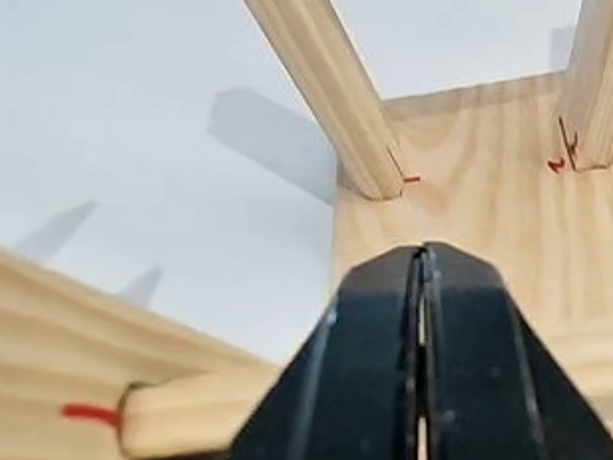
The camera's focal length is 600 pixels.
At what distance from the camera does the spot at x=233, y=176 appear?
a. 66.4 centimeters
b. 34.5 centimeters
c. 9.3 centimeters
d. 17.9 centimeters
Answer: b.
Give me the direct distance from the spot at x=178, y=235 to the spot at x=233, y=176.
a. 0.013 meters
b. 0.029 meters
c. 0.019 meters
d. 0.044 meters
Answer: d.
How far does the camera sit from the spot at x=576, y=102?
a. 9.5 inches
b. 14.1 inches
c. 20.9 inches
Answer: a.
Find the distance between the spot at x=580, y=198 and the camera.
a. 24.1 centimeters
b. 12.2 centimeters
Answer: a.
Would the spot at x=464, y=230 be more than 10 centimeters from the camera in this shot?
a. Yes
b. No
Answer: a.
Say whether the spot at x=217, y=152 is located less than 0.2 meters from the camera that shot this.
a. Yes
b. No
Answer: b.
